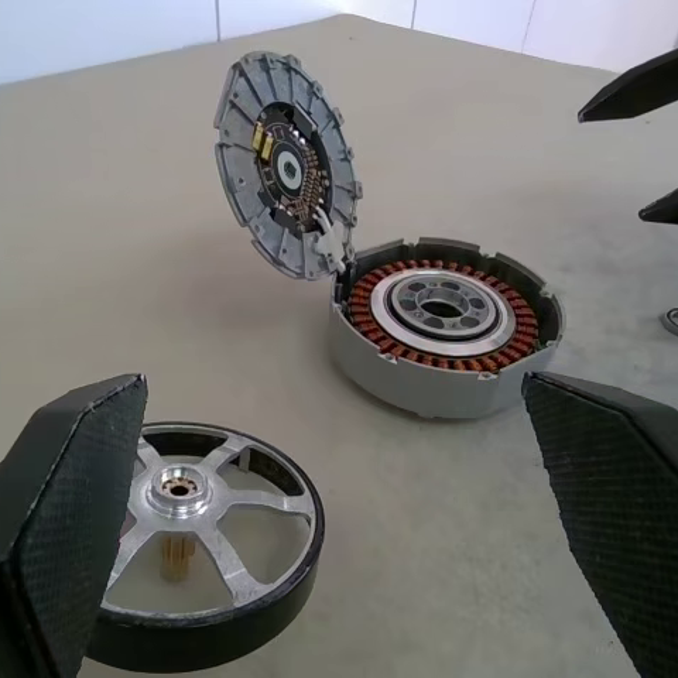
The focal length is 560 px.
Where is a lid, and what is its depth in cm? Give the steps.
Pixel: (283, 154)
Opposite edges: (258, 52), (315, 278)
Size in the image = sqrt((315 - 258)^2 + (278 - 52)^2) = 233 px
Actual size: about 8.9 cm
Distance from the camera = focal length * actual size / size in the image = 560 * 8.9 / 233 = 21.4 cm
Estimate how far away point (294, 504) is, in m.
0.158
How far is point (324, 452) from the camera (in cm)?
20.0
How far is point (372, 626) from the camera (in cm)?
15.3
